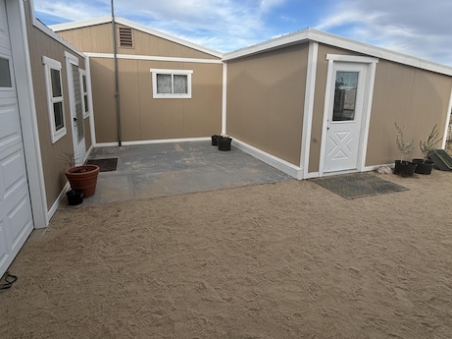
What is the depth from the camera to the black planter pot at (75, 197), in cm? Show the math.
Edges: (66, 196), (83, 196)
Actual size across the view: about 26.3 cm
Size in pixels = 83 - 66 = 17 px
Focal length: about 240 px
Distance from the camera = focal length * actual size / size in pixels = 240 * 26.3 / 17 = 371.3 cm
